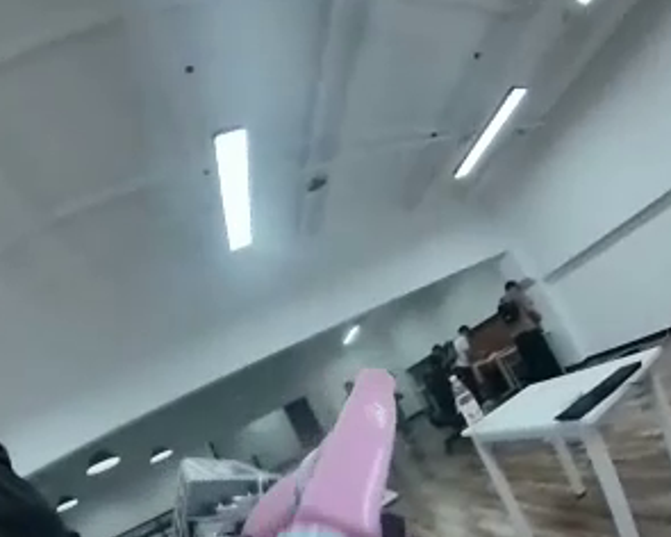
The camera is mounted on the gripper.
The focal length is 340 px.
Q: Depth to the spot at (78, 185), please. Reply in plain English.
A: Looks like 2.67 m.
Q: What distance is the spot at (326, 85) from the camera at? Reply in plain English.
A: 3.10 m, roughly.
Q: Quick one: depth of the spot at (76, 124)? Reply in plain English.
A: Its depth is about 2.32 m.
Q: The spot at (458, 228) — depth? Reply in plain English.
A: The depth is 5.62 m.
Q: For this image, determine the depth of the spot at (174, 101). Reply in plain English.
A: Around 2.66 m.
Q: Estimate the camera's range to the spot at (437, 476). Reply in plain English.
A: Maybe 3.48 m.
